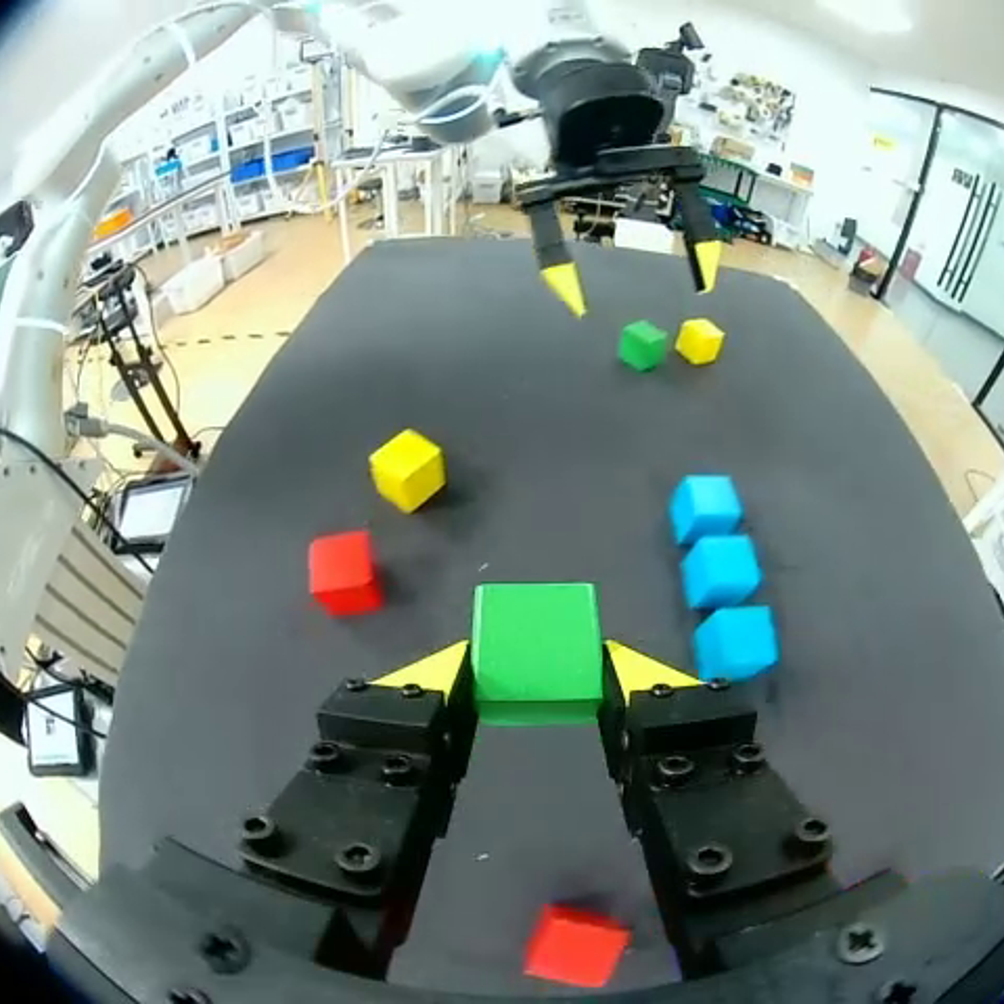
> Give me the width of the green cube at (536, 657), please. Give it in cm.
roughly 2.8 centimetres
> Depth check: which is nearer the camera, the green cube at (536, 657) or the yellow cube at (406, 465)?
The green cube is closest.
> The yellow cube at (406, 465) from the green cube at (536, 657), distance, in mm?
175 millimetres
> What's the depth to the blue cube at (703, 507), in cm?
Depth: 23.9 centimetres.
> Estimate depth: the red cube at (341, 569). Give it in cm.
Its depth is about 19.3 centimetres.
